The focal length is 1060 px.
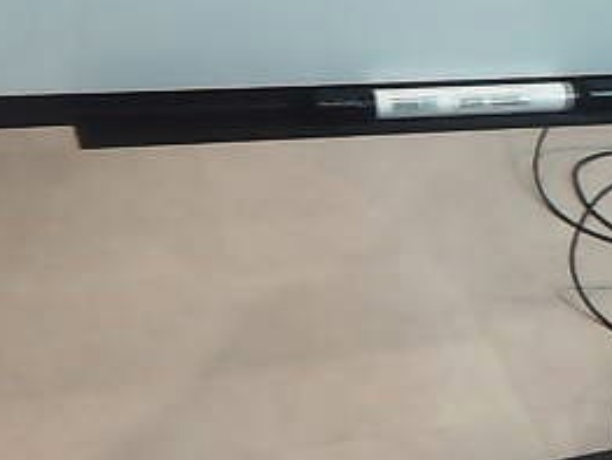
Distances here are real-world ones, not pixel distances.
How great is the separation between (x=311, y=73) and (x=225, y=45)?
0.150ft

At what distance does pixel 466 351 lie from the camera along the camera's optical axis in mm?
1357

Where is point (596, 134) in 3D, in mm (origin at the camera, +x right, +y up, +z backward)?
(503, 166, -1794)

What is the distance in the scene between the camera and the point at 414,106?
1.700ft

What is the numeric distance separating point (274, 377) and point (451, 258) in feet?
1.132

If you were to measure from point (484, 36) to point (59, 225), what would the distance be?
107.1 cm

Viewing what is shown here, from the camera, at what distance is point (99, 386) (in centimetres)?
127.8

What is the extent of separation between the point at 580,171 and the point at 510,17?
4.040 feet

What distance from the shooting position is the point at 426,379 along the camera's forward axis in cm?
131.6

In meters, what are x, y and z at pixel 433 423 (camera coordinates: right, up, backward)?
(0.152, -0.232, -1.262)

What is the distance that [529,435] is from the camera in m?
1.254

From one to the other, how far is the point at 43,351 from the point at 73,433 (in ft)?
0.443

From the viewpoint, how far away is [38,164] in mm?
1601

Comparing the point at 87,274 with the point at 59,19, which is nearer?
the point at 59,19

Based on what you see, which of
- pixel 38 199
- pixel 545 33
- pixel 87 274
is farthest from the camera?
pixel 38 199

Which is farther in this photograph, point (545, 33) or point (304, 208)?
point (304, 208)

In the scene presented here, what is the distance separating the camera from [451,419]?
126.7cm

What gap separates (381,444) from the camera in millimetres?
1232

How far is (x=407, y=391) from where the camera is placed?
1.300m

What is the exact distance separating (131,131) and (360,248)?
102.9 centimetres

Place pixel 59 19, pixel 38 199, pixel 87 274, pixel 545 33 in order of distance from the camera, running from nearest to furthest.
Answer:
pixel 59 19 < pixel 545 33 < pixel 87 274 < pixel 38 199

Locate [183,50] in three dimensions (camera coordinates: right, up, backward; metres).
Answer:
(-0.055, 0.082, -0.487)
